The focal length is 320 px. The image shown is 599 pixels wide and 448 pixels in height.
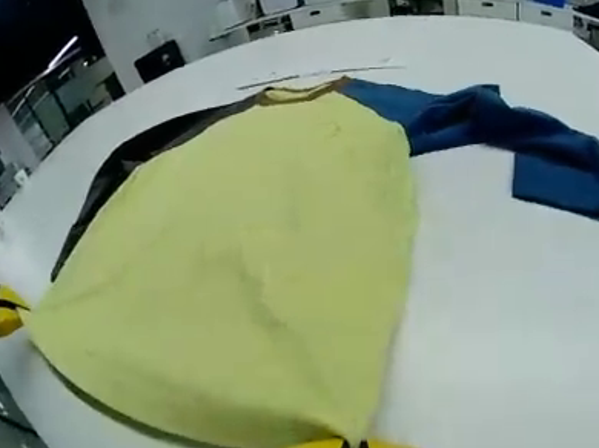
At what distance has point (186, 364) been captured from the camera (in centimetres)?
15.0

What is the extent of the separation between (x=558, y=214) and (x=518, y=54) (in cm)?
45.0

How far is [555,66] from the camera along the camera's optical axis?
1.208 ft

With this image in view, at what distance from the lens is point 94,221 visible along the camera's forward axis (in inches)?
13.72

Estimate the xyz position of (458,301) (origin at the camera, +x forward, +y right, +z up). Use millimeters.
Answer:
(147, 81, -38)

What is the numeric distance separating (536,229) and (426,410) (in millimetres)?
134

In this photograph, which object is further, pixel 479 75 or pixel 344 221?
pixel 479 75

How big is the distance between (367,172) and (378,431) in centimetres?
17.9

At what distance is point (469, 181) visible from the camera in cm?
21.0

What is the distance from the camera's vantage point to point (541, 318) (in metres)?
0.124

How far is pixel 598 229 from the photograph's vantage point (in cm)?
14.7

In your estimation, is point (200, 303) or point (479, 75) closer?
point (200, 303)

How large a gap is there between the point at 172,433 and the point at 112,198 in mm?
321

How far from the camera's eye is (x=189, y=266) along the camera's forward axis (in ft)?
0.706

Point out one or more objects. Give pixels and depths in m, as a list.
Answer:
- blue cloth [516,141]: 0.224 m
- yellow garment [240,280]: 0.189 m
- white bench [578,326]: 0.112 m

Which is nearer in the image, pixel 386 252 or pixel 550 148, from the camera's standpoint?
pixel 386 252

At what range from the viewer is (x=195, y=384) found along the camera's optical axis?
13.7cm

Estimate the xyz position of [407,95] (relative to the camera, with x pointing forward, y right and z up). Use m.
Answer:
(0.330, 0.114, 0.149)
